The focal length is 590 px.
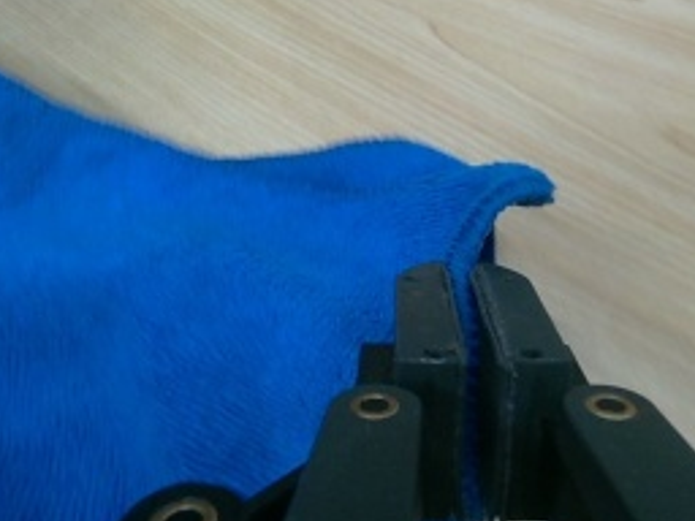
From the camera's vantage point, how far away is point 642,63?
0.189m

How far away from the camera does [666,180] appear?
16.6 centimetres

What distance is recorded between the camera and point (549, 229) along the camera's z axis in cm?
16.4

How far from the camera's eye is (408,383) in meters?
0.076

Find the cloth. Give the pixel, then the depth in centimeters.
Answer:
(101, 343), 13.7 centimeters

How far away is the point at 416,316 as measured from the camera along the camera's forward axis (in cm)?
8.6

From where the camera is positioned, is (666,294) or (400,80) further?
(400,80)

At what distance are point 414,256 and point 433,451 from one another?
55 millimetres

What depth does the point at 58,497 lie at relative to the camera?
11.2 cm

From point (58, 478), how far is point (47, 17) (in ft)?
0.669

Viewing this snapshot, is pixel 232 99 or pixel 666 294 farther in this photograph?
pixel 232 99

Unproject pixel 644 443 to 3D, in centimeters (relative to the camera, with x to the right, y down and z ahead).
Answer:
(3.2, 2.0, 5.9)

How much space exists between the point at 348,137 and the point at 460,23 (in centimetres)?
6.4

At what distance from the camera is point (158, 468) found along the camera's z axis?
4.45 inches

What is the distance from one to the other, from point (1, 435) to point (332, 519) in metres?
0.097

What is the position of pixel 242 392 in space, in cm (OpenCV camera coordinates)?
(-2.0, 2.6, 11.9)

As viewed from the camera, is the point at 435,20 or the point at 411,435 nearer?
the point at 411,435

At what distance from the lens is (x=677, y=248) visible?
155mm
